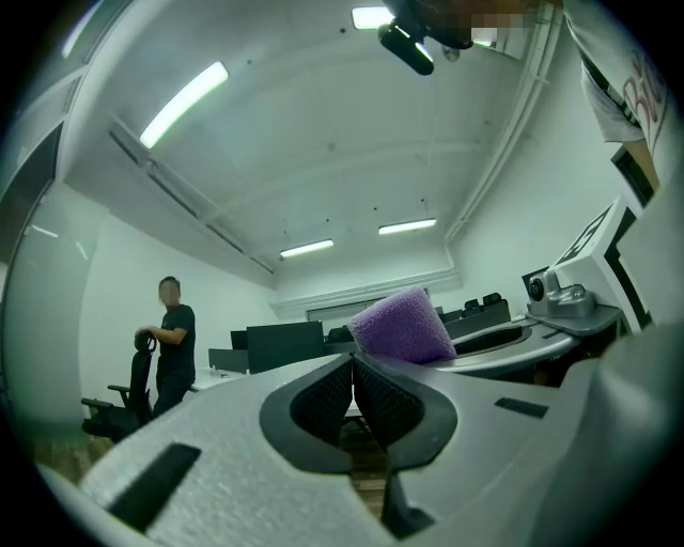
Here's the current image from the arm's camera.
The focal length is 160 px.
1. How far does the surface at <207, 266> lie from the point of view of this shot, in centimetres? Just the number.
255.2
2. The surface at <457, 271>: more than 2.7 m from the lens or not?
Yes.
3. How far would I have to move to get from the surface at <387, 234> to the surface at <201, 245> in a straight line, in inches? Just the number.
162.2
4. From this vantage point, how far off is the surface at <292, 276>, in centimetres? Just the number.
462.5
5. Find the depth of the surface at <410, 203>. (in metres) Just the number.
3.144
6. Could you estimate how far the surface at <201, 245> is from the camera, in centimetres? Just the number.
246.6
